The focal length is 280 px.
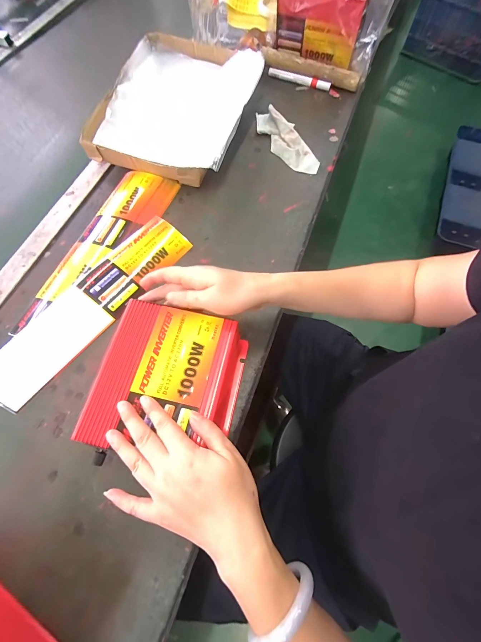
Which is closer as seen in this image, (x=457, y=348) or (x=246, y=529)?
(x=457, y=348)

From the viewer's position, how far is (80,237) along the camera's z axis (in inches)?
18.19

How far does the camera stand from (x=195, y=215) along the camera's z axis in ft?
1.59

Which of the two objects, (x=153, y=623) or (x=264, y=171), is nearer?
(x=153, y=623)

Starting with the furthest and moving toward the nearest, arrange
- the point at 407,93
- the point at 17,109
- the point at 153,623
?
the point at 407,93 → the point at 17,109 → the point at 153,623

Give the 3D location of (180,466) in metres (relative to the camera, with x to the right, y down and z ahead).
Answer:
(-0.056, 0.134, 0.262)

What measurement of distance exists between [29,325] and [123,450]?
0.807 ft

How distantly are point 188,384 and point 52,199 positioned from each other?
1.756 ft

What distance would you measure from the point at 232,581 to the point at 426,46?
2.60 m

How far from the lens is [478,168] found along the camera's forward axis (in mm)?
1253

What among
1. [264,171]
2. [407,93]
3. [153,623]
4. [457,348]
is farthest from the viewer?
[407,93]

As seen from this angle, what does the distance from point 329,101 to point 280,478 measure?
2.514 feet

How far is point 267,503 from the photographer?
0.52m

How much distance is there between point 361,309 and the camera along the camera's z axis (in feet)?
1.16

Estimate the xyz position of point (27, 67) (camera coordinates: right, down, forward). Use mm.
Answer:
(-524, -622, 699)

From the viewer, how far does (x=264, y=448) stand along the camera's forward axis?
3.330 feet

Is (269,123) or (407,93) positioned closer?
(269,123)

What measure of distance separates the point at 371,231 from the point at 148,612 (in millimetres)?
1457

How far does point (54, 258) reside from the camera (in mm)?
454

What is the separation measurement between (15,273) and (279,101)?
59.3 centimetres

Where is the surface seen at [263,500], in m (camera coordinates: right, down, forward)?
(0.044, 0.339, 0.535)

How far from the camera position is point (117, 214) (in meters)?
0.47

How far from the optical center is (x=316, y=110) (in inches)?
23.02
